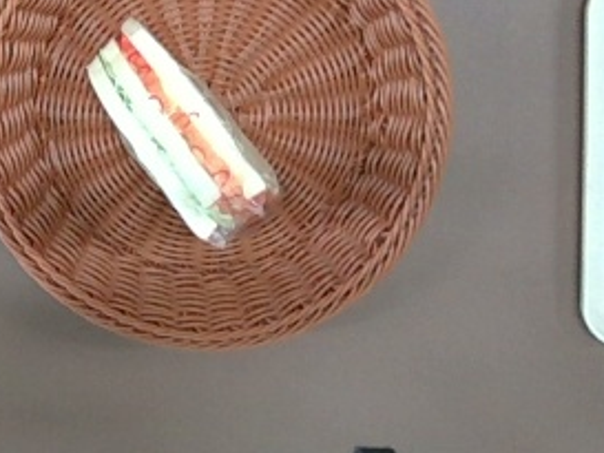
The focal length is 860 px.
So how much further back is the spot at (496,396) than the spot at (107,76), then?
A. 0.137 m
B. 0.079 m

A

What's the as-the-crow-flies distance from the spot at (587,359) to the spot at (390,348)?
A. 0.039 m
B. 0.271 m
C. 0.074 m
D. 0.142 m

D

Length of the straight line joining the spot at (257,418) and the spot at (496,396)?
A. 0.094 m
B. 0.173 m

B

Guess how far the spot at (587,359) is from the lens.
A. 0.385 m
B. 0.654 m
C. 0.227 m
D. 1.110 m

B

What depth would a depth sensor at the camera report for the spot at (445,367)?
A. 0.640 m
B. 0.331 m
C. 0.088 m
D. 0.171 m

A

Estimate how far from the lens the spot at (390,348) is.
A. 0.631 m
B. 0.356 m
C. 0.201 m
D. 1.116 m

A

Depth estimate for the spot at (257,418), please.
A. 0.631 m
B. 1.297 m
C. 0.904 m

A

